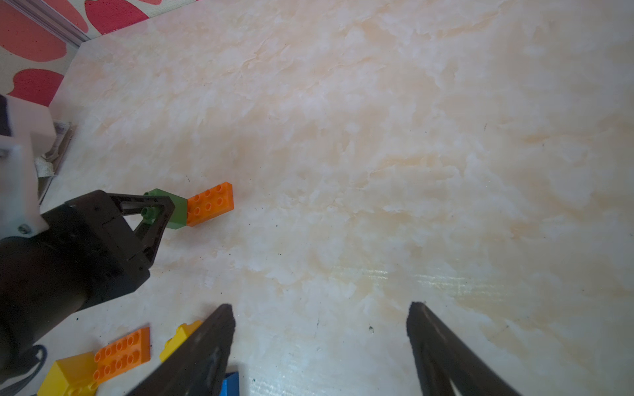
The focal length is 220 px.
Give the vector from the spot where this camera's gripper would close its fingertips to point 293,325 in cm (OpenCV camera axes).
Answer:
(-2.3, 6.3, 10.6)

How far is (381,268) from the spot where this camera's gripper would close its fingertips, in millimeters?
112

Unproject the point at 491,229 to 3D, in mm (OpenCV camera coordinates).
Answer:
(137, 29, 176)

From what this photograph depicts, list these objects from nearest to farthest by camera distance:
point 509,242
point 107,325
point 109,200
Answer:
point 109,200, point 509,242, point 107,325

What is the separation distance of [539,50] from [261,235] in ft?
1.038

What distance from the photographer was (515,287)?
160mm

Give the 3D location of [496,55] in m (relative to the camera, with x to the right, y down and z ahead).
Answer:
(0.175, -0.124, 0.218)

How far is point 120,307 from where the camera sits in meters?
0.273

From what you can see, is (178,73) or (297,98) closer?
(297,98)

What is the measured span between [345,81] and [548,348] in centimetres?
27.9

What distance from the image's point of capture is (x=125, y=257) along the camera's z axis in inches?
5.50

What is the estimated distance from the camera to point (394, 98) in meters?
0.239

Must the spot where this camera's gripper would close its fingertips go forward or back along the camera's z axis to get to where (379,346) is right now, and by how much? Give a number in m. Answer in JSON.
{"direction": "forward", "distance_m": 0.081}

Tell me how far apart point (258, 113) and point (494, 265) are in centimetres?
29.1

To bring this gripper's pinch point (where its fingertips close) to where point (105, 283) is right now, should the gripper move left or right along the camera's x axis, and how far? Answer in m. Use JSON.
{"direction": "left", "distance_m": 0.131}

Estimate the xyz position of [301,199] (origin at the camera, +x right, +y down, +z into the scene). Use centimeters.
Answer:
(-1.7, 0.8, 23.8)

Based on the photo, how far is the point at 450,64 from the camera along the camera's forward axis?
0.230 m

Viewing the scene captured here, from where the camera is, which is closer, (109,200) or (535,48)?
(109,200)

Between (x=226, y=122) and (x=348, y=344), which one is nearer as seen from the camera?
(x=348, y=344)

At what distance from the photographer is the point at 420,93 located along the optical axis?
0.232m

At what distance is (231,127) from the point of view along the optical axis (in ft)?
1.007

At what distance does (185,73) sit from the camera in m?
0.385

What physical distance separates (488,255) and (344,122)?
0.573 feet

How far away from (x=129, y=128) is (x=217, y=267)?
12.55 inches

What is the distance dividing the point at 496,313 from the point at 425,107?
17.4cm

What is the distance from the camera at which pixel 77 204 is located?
128mm

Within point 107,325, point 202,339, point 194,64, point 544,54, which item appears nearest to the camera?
point 202,339
